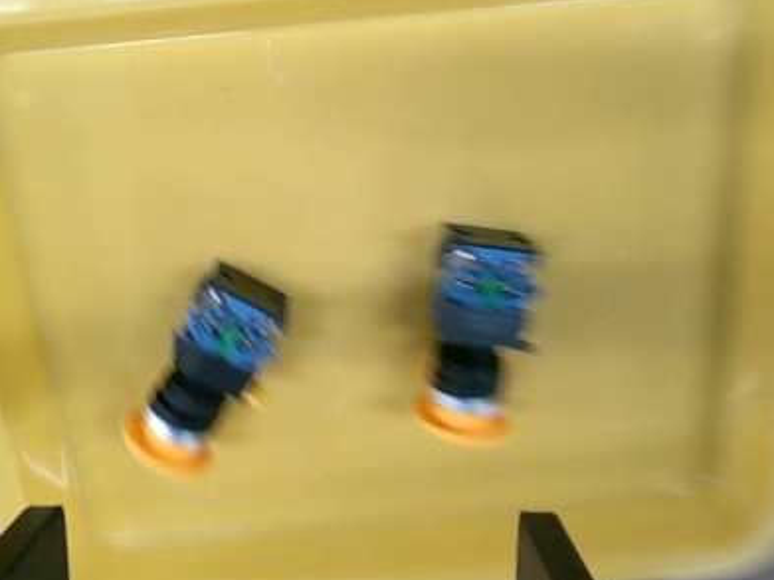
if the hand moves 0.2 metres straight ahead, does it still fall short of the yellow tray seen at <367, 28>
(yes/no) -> No
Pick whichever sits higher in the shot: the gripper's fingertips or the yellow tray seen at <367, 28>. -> The yellow tray seen at <367, 28>
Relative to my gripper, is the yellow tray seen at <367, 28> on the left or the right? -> Right
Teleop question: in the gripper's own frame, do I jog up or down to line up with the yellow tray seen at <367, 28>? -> Up
